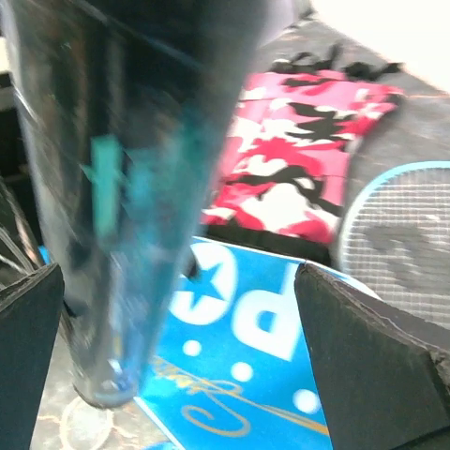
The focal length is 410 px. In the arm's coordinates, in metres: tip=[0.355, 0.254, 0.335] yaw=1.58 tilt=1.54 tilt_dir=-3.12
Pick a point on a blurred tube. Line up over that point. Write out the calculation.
Blurred tube: pixel (116, 169)
Going straight down, the gripper lands at: (292, 429)
Gap right in the image ≈ -0.001 m
Gap up in the image ≈ 0.008 m
Image right, in the arm's axes = (cos(yaw), sin(yaw)) = (cos(1.58), sin(1.58)) = (-0.009, 1.000)
Image up, in the arm's axes = (-sin(yaw), cos(yaw)) = (-1.000, -0.009)
Move = gap right × image right + gap up × image up = -0.001 × (-0.009, 1.000) + 0.008 × (-1.000, -0.009) = (-0.008, -0.001) m
Goal = tip + move = (0.355, 0.254) + (-0.008, -0.001) = (0.347, 0.253) m
Distance to move = √((-0.008)² + (-0.001)²) = 0.008 m
Lined up already (within 0.02 m)? 0.008 < 0.02, so yes
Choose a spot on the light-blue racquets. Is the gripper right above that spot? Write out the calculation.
Light-blue racquets: pixel (435, 244)
Going straight down, the gripper lands at: (292, 429)
Gap right in the image ≈ 0.182 m
Gap up in the image ≈ 0.172 m
Image right, in the arm's axes = (cos(yaw), sin(yaw)) = (cos(1.58), sin(1.58)) = (-0.009, 1.000)
Image up, in the arm's axes = (-sin(yaw), cos(yaw)) = (-1.000, -0.009)
Move = gap right × image right + gap up × image up = 0.182 × (-0.009, 1.000) + 0.172 × (-1.000, -0.009) = (-0.174, 0.180) m
Goal = tip + move = (0.355, 0.254) + (-0.174, 0.180) = (0.181, 0.434) m
Distance to move = √((-0.174)² + 0.180²) = 0.250 m
Lined up (within 0.02 m)? 0.250 ≥ 0.02, so no
